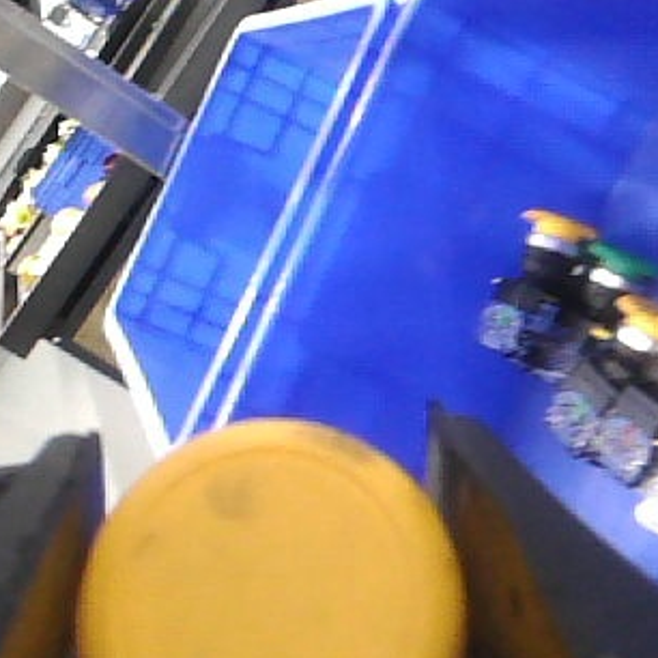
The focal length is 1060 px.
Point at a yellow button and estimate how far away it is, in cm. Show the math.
Pixel: (274, 592)
Endpoints: (82, 587), (461, 587)
Span in the image = 461 - 82 = 379 px
Physical span ≈ 3.5 cm
Depth = focal length · physical span / span in the image = 1060 · 3.5 / 379 = 9.8 cm
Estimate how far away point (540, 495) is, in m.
0.094
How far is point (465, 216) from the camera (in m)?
0.591
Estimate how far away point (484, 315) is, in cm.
56.5
